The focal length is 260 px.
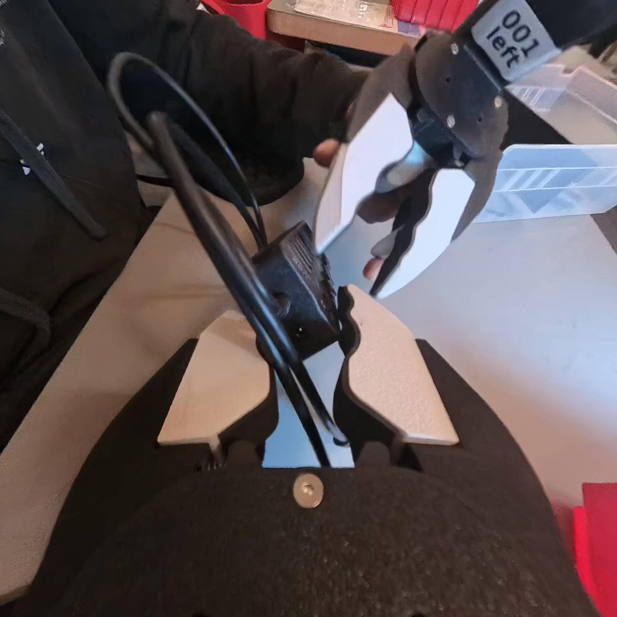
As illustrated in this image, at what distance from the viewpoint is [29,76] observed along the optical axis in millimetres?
183

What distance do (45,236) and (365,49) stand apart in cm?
69.6

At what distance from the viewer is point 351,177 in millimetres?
130

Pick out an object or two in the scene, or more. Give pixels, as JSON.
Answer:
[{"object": "clear plastic box", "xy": [550, 180]}]

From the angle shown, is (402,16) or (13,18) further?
(402,16)

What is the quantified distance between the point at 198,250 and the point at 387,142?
199mm

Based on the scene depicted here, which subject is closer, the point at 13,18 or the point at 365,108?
the point at 365,108

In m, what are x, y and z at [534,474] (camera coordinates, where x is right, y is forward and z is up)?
(0.048, 0.056, -0.036)

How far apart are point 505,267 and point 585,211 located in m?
0.19

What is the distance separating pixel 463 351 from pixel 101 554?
0.856ft

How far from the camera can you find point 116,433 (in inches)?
2.48

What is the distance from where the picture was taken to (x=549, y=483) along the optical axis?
18.8 centimetres

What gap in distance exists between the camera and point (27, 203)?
182 mm

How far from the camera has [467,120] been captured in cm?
14.9

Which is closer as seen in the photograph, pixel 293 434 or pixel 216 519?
pixel 216 519

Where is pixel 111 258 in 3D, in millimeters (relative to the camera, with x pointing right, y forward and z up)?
(-177, 232, 45)

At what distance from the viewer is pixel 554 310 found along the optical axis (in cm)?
27.2

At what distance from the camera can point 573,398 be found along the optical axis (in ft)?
0.73
